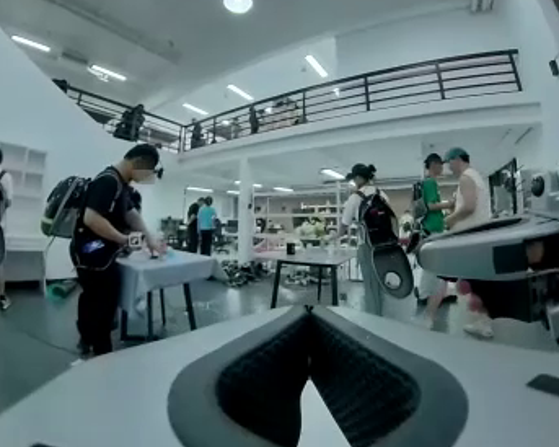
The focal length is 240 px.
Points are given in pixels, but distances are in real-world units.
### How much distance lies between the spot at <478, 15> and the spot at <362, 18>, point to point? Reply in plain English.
Around 241 cm.

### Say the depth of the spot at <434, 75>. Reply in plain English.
Maybe 347 cm.

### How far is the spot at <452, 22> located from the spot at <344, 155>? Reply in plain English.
I'd say 363 cm.

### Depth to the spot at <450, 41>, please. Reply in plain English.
Somewhere near 323 cm.

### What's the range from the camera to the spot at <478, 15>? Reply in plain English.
It's about 283 cm away.

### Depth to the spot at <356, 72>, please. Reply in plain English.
Somewhere near 432 cm.

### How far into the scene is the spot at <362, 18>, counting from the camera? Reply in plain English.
The depth is 392 cm.

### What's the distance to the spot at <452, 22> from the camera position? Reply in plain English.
Looks like 314 cm.

